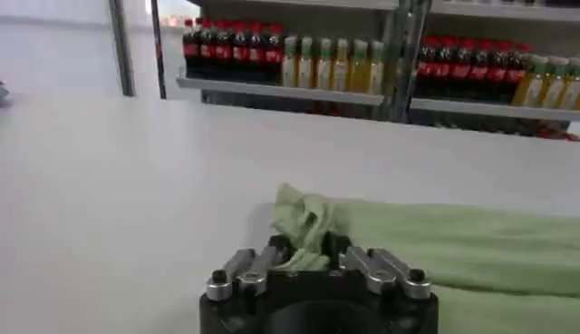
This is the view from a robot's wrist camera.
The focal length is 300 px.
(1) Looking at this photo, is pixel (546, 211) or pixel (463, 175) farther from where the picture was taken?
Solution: pixel (463, 175)
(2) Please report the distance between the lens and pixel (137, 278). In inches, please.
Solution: 7.9
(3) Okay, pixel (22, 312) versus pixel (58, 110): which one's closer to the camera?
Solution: pixel (22, 312)
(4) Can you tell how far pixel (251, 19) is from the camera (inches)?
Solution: 57.1
